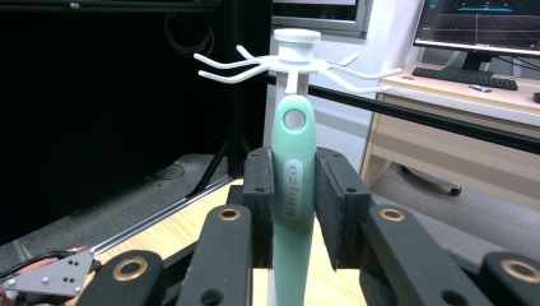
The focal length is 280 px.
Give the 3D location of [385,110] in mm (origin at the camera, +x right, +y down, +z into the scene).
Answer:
(444, -163, 1060)

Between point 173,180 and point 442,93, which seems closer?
point 442,93

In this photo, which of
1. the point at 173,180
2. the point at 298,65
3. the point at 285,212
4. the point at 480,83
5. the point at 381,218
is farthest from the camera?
the point at 173,180

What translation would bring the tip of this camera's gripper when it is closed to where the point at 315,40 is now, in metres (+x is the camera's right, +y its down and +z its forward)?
(0.014, -0.064, 0.028)

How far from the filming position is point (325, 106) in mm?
1590

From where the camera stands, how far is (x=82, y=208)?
1.408m

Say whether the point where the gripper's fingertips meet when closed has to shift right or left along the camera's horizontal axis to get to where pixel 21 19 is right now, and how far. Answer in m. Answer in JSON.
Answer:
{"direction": "left", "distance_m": 0.879}

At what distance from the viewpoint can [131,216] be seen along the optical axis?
1537 mm

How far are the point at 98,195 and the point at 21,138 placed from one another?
0.463 metres

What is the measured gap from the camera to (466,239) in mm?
1442

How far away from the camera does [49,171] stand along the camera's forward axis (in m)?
1.218

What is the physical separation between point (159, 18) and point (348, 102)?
3.241ft

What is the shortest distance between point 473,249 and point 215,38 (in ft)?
5.646

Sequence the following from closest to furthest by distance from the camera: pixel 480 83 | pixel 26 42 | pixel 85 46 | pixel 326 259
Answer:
pixel 326 259 < pixel 26 42 < pixel 85 46 < pixel 480 83

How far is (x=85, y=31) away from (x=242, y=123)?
86.6 cm

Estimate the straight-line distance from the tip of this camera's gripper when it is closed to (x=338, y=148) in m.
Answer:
1.567

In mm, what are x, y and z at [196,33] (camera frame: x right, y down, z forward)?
(-397, -649, 1507)

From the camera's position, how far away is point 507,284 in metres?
0.050

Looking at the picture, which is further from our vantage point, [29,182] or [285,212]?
[29,182]

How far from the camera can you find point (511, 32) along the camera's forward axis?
4.232 ft

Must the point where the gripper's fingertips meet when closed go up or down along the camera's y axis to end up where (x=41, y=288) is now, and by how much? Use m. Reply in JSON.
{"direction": "down", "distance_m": 0.140}

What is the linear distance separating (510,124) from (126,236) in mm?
1801

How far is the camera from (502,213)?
163.1cm

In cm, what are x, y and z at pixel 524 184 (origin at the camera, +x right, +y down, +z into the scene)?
(106.2, 13.2, 114.7)

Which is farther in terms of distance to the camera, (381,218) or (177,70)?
(177,70)

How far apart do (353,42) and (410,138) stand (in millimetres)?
558

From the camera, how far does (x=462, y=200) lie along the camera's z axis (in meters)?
1.725
